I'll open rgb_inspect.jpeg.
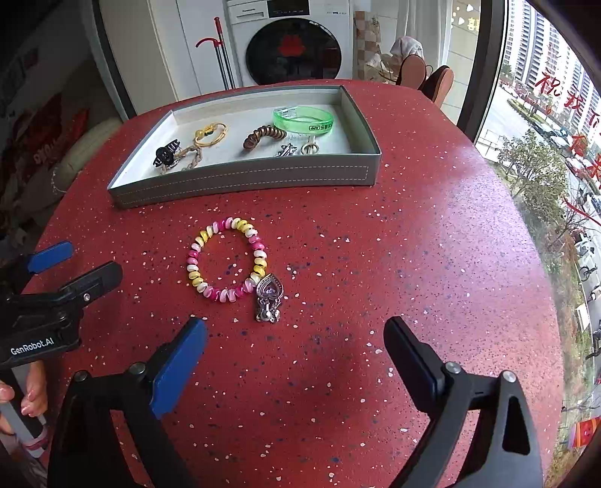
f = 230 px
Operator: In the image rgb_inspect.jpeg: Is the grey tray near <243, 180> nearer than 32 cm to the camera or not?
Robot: Yes
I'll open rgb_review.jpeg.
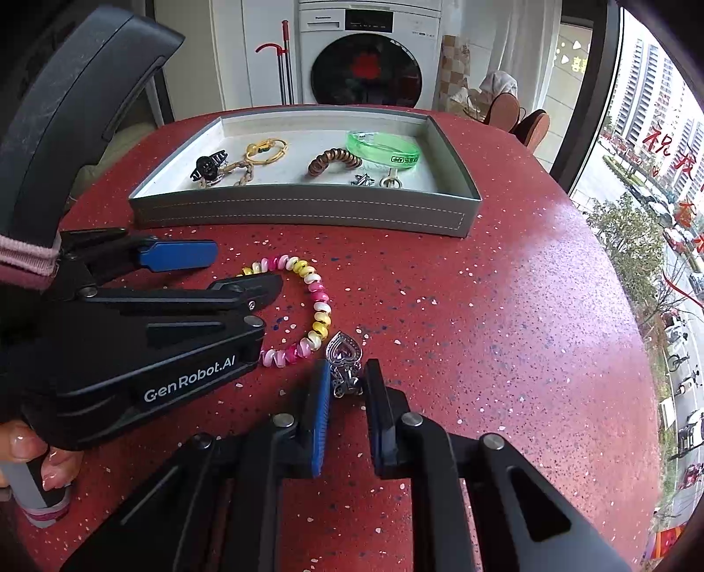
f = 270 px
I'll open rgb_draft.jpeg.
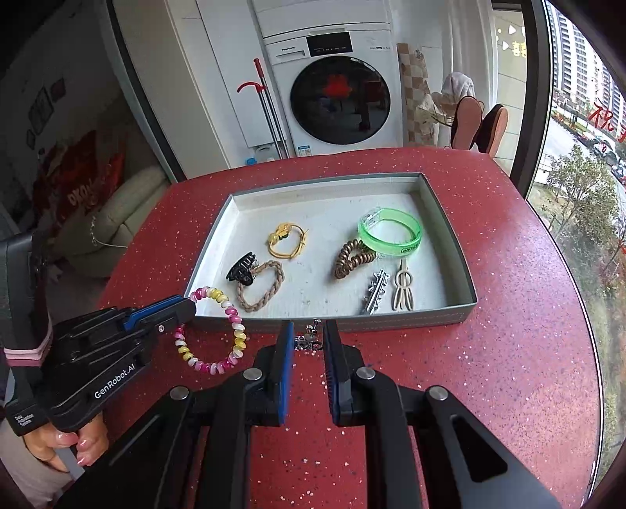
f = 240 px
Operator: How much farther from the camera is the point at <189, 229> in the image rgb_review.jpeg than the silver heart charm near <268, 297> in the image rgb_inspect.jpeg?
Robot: 4.6 cm
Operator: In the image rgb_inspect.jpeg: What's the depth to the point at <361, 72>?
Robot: 93.6 cm
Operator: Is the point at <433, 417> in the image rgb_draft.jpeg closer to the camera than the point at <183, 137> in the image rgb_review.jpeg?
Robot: Yes
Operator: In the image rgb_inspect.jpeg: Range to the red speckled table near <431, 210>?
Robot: 18.3 cm
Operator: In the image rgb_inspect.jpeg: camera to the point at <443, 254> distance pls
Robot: 15.9 cm
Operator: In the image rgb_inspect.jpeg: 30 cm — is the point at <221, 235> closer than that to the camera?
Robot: Yes
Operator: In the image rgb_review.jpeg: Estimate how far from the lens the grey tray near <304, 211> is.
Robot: 18.2 cm
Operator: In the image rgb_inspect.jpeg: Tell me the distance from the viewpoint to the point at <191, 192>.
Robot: 20.5 cm
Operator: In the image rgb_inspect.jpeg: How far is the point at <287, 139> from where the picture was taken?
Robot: 24.5 cm
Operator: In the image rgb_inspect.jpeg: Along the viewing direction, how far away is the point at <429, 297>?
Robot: 14.3 cm
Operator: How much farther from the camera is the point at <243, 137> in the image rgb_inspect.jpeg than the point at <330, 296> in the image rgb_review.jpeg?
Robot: 10.2 cm
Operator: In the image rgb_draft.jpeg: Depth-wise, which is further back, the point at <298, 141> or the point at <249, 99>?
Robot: The point at <298, 141>
